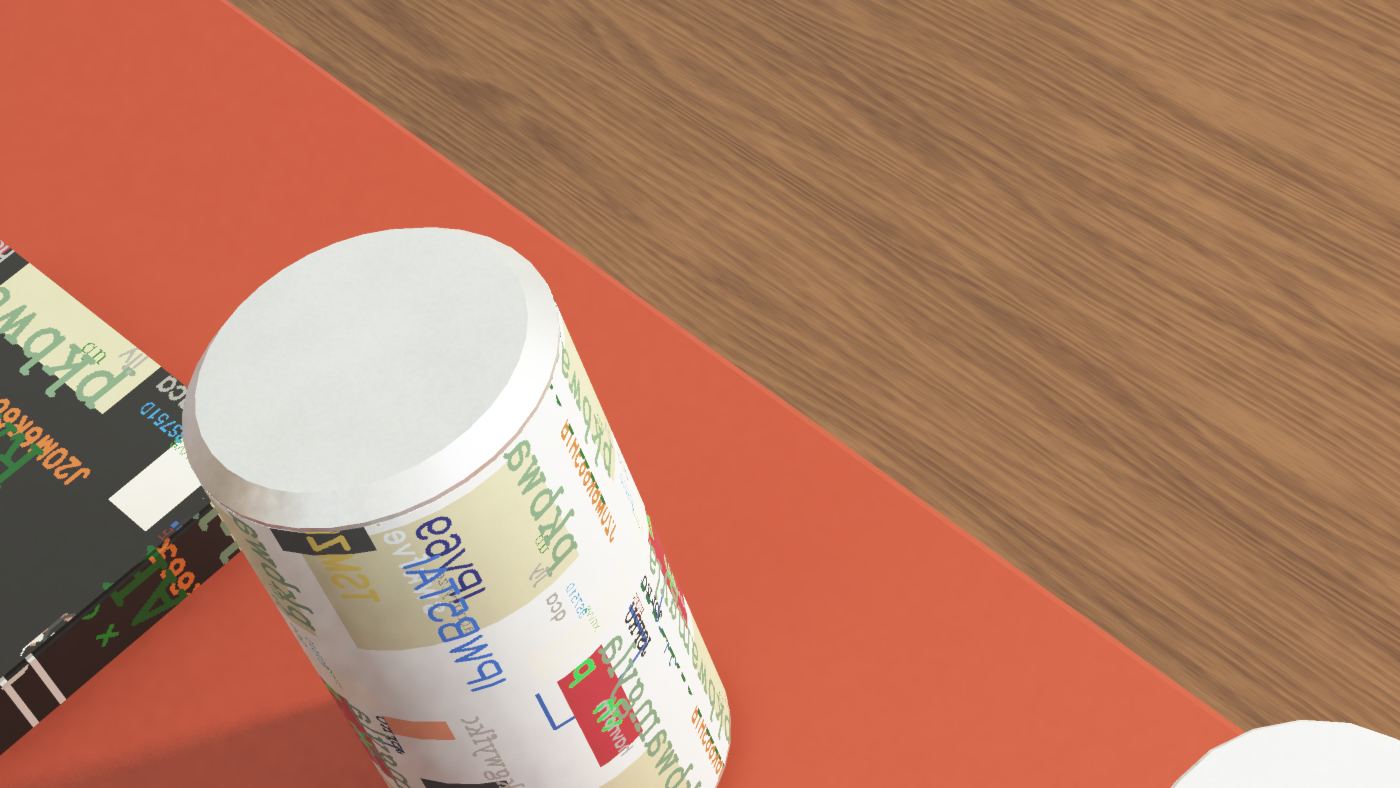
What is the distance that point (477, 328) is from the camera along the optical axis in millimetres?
443

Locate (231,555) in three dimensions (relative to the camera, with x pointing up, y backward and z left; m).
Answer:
(-0.035, -0.594, 0.103)

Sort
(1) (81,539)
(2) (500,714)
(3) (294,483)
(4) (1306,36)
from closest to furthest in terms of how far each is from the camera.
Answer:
(3) (294,483) < (2) (500,714) < (1) (81,539) < (4) (1306,36)

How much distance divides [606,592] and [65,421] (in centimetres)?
19.8

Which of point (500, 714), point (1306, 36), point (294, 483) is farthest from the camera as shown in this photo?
point (1306, 36)

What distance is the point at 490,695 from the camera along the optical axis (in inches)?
18.19

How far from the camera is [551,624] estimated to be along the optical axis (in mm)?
457

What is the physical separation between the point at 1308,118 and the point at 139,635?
100.5 cm

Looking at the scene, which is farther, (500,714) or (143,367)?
(143,367)

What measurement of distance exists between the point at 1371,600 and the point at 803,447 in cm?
73.9

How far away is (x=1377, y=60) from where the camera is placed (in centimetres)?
147.8

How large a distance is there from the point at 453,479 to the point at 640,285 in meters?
1.087

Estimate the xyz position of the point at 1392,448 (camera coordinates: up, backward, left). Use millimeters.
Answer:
(-26, -1302, -333)

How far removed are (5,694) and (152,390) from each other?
81 millimetres

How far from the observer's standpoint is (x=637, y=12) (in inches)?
65.82

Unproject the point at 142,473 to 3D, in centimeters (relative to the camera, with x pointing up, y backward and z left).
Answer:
(-1.7, -59.6, 12.3)

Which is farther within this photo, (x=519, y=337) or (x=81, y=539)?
(x=81, y=539)

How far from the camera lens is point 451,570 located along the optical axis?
43.8cm

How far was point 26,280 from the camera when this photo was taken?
65.0 centimetres

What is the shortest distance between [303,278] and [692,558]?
13.0 cm

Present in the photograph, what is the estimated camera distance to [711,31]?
1.641 metres

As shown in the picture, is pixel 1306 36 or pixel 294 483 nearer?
pixel 294 483

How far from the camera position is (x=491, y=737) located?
1.543ft
